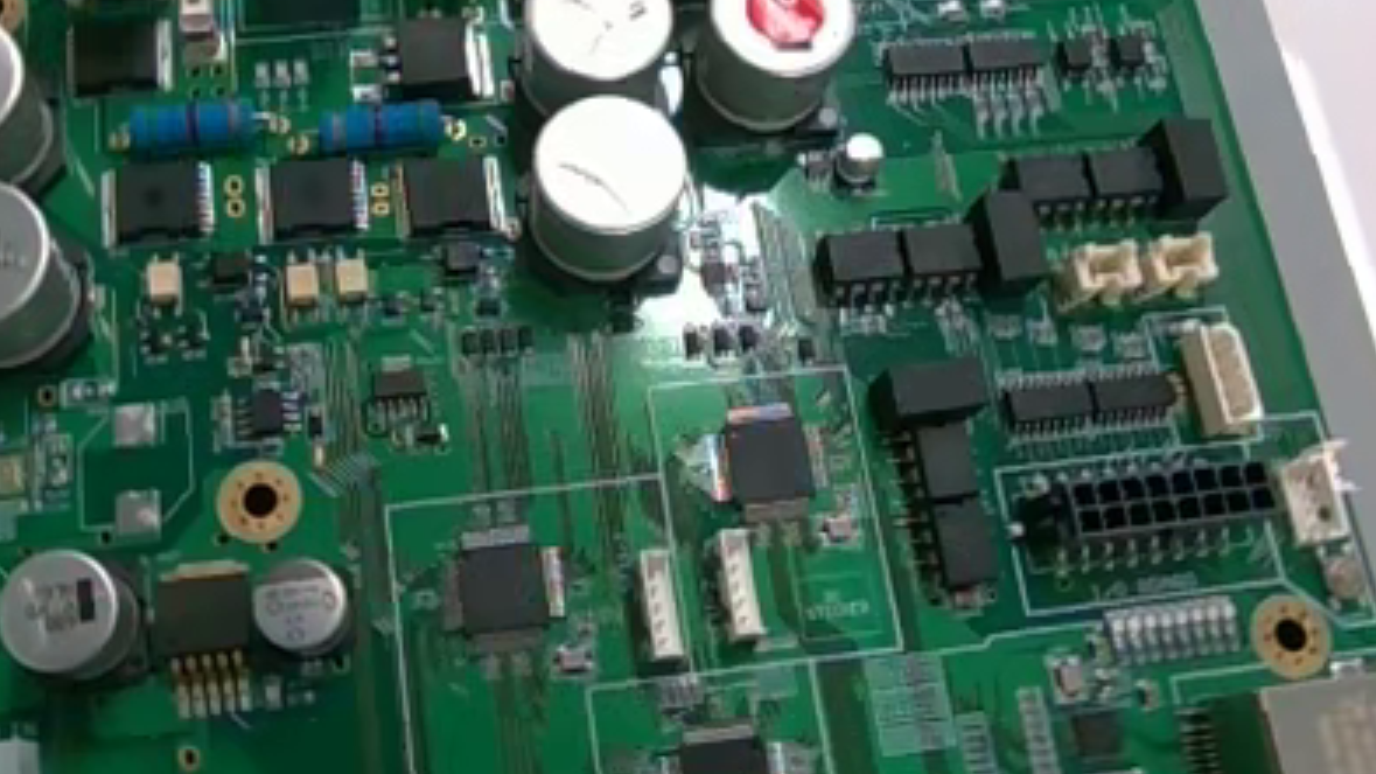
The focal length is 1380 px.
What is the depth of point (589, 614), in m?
0.157
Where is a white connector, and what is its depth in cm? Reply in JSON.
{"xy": [1220, 383], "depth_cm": 16.4}
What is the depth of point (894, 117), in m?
0.180
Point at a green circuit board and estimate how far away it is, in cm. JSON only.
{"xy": [737, 600], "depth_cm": 15.6}
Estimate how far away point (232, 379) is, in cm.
16.2
